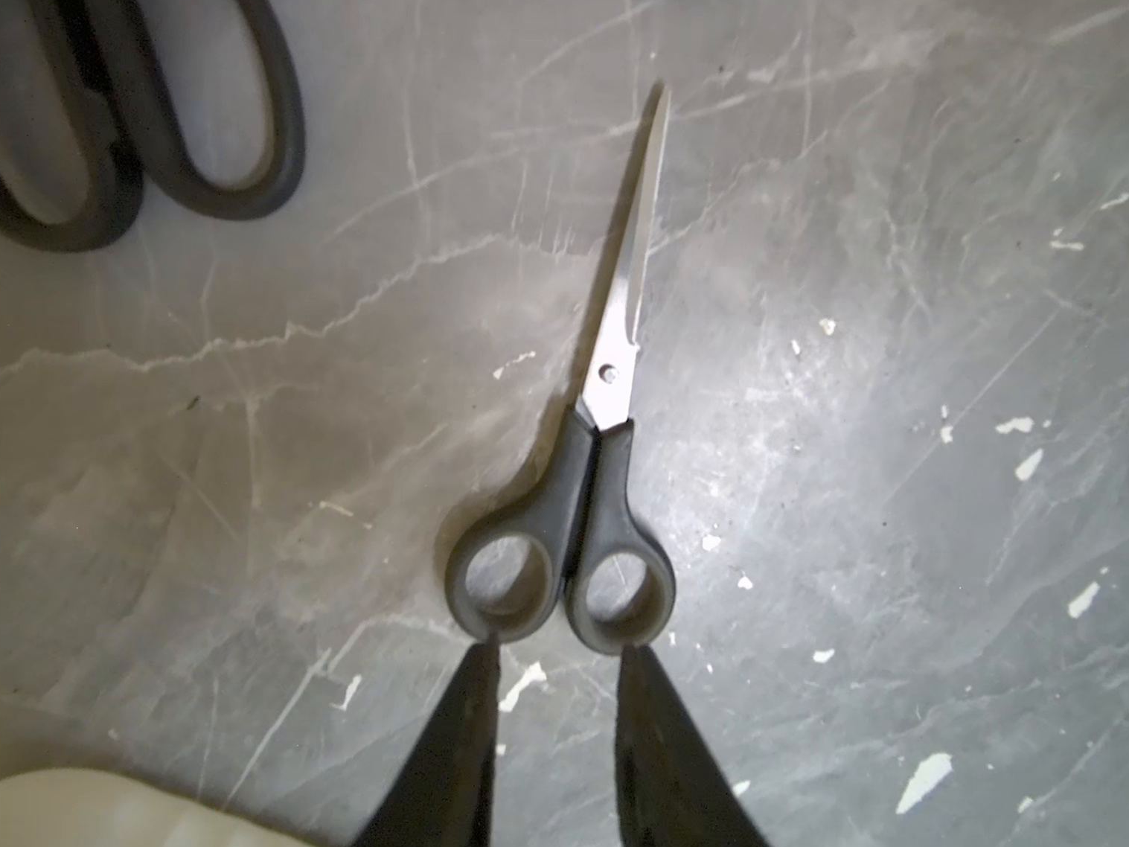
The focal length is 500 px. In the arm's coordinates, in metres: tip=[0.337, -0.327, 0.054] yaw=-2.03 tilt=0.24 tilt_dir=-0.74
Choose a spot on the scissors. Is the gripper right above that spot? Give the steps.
Scissors: at (89, 18)
Spot straight below the gripper: (541, 551)
Error right in the image ≈ -0.088 m
Error up in the image ≈ 0.115 m
Image right, in the arm's axes = (cos(yaw), sin(yaw)) = (cos(-2.03), sin(-2.03)) = (-0.443, -0.896)
Image up, in the arm's axes = (-sin(yaw), cos(yaw)) = (0.896, -0.443)
Move = error right × image right + error up × image up = -0.088 × (-0.443, -0.896) + 0.115 × (0.896, -0.443) = (0.142, 0.028) m
New position = tip + move = (0.337, -0.327) + (0.142, 0.028) = (0.479, -0.299) m
Length of the move = √(0.142² + 0.028²) = 0.145 m
Lined up (within 0.02 m)? 0.145 ≥ 0.02, so no
